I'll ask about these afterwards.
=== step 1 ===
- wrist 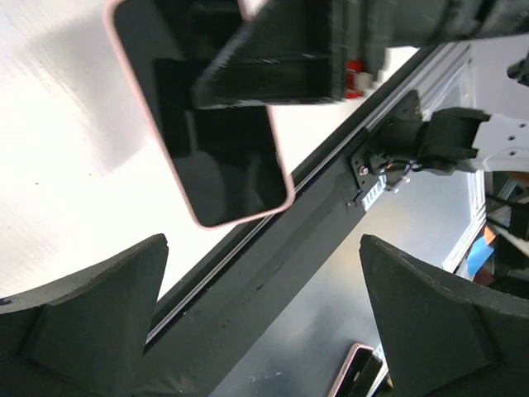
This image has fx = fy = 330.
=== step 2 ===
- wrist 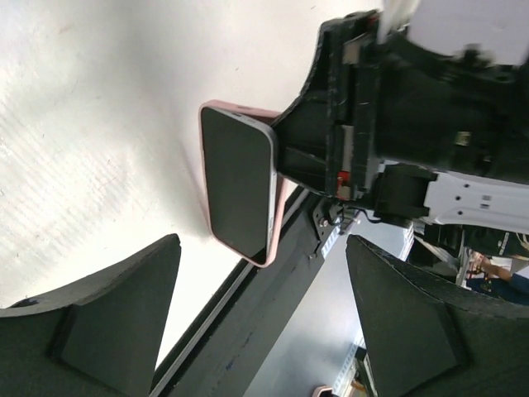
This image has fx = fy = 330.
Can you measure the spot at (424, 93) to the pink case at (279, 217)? approx. 13.9 cm
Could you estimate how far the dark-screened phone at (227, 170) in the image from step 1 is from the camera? approx. 21.2 cm
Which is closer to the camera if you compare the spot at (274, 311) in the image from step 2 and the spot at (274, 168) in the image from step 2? the spot at (274, 168) in the image from step 2
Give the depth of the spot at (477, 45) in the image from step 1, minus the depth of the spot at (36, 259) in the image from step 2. 42.4 cm
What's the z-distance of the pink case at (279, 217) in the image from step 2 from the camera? approx. 26.0 cm
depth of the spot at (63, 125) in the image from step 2 approx. 20.7 cm
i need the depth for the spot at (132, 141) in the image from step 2 approx. 24.7 cm
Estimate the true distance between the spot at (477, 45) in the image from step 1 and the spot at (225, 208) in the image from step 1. approx. 68.3 cm
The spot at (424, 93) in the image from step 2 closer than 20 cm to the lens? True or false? true
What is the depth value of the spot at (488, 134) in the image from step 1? approx. 40.1 cm
